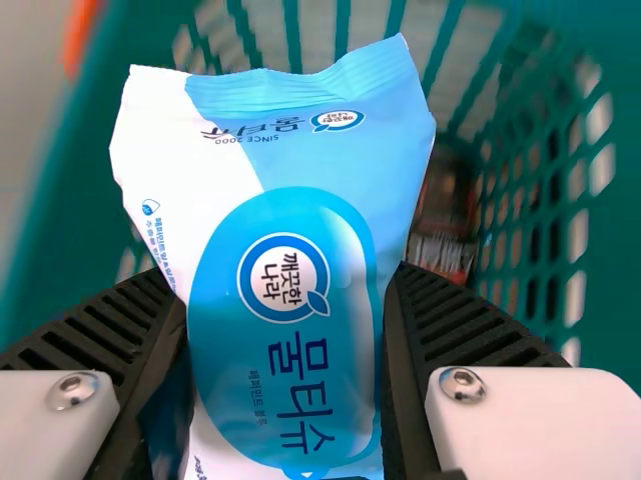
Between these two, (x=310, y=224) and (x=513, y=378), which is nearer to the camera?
(x=513, y=378)

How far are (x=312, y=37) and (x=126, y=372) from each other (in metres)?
0.259

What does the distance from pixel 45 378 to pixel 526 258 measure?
0.789 feet

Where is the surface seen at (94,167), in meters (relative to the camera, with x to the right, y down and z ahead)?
(-0.101, -0.030, 0.174)

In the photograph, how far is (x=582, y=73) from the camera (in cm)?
21.3

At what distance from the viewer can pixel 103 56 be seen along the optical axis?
16.5cm

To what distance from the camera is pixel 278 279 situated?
0.091 m

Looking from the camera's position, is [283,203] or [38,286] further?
[38,286]

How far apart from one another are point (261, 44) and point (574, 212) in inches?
8.96

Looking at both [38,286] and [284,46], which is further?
[284,46]

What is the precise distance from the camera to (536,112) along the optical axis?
0.824ft

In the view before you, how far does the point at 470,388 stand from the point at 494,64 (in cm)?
25.5

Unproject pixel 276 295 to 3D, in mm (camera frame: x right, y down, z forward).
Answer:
(-10, 15, 92)

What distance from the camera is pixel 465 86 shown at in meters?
0.287

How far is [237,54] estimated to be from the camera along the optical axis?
0.269 m

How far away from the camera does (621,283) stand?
16.7 centimetres

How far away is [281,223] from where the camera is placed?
0.091m

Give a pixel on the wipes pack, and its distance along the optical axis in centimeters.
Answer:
(285,211), 9.1 centimeters
